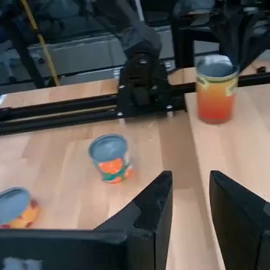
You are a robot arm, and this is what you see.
**Question:** Tell me whether the short metal cylinder at (217, 90) is left or right of the end effector.
**Answer:** Right.

**Question:** how far forward must the claw go to be level with the short metal cylinder at (217, 90)
[inches]
**Answer:** 11.3in.

